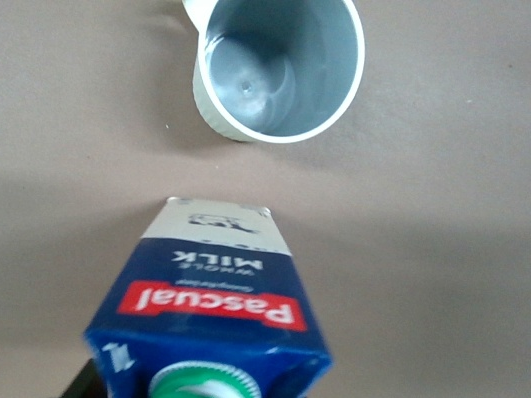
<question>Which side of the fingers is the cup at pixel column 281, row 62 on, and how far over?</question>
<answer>5.7 centimeters to the right</answer>
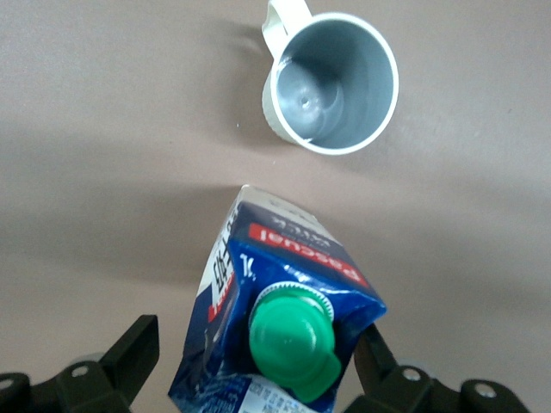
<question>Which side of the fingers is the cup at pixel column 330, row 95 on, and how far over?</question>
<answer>5.6 centimeters to the right</answer>
